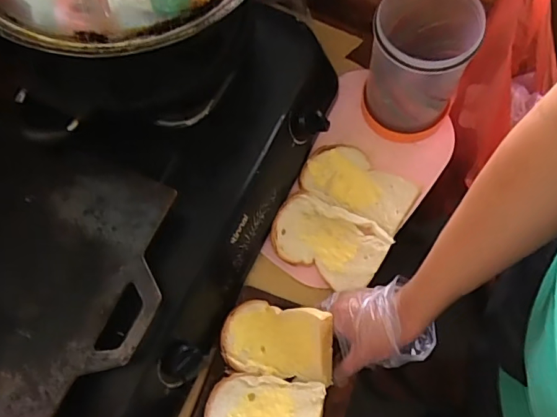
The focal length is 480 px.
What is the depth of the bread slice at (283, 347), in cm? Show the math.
Edge pixels: (220, 332), (333, 350)
Actual span ~ 13.6 cm
Apparent span = sqrt((333 - 220)**2 + (350 - 332)**2) = 114 px
Depth = focal length * actual span / apparent span = 480 * 13.6 / 114 = 57.3 cm
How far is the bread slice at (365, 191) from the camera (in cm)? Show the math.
Edge pixels: (308, 160), (410, 213)
Actual span ~ 16.1 cm
Apparent span = sqrt((410 - 308)**2 + (213 - 160)**2) = 115 px
Depth = focal length * actual span / apparent span = 480 * 16.1 / 115 = 67.2 cm
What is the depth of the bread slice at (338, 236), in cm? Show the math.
Edge pixels: (273, 223), (378, 269)
Actual span ~ 15.3 cm
Apparent span = sqrt((378 - 273)**2 + (269 - 223)**2) = 115 px
Depth = focal length * actual span / apparent span = 480 * 15.3 / 115 = 63.9 cm
